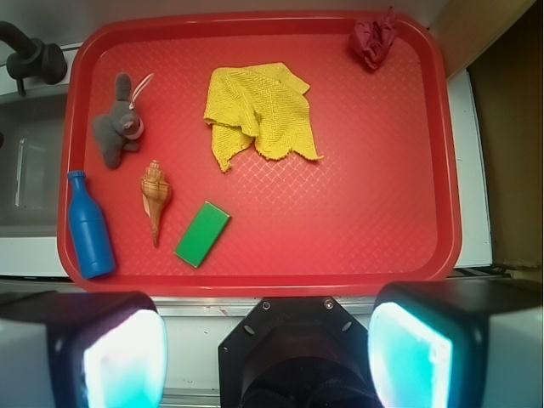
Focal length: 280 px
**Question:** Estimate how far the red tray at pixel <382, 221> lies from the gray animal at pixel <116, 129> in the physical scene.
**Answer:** Measured point to point, the gray animal at pixel <116, 129> and the red tray at pixel <382, 221> are 28.9 cm apart.

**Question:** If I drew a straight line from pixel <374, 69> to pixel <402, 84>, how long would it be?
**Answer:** Pixel <374, 69> and pixel <402, 84> sit about 3.6 cm from each other.

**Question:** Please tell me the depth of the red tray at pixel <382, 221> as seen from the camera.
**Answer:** In camera coordinates, the red tray at pixel <382, 221> has a depth of 29.3 cm.

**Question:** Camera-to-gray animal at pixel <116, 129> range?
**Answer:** The gray animal at pixel <116, 129> appears at a camera distance of 27.7 cm.

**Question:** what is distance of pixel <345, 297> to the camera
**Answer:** From where the picture was taken, pixel <345, 297> is about 28.6 cm away.

